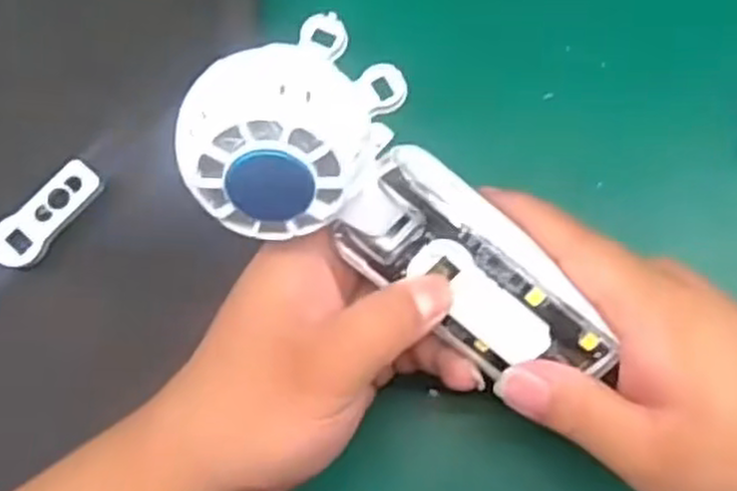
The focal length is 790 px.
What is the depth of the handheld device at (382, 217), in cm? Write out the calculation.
Endpoints: (268, 44), (602, 378)
Actual size ≈ 16.4 cm
Size in the image = √((602 − 268)² + (378 − 44)²) = 472 px
Depth = focal length × actual size / size in the image = 790 × 16.4 / 472 = 27.4 cm
